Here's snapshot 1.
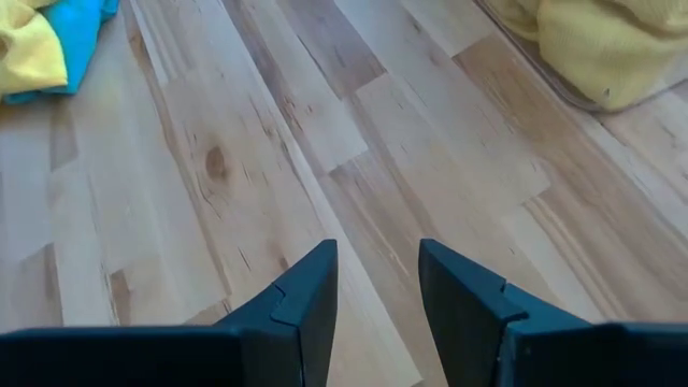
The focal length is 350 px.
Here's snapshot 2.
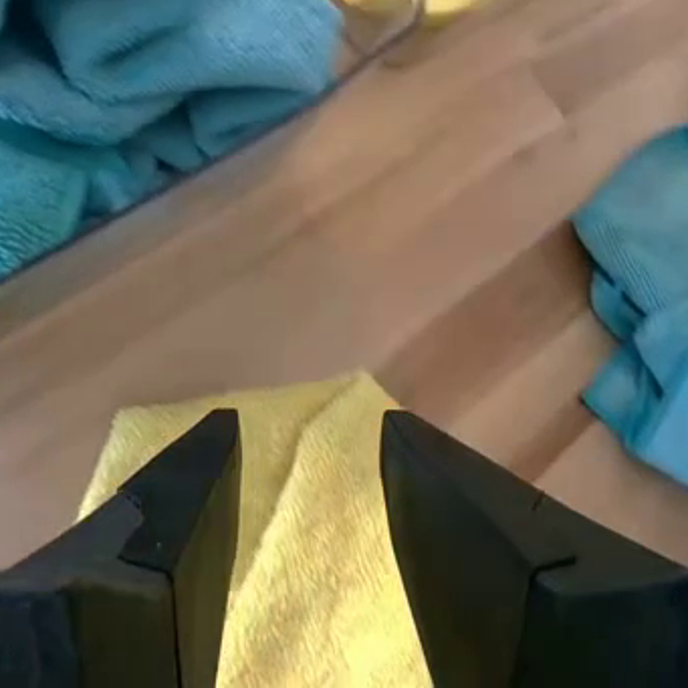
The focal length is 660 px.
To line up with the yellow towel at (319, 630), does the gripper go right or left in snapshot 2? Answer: right
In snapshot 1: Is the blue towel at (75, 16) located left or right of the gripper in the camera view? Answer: left
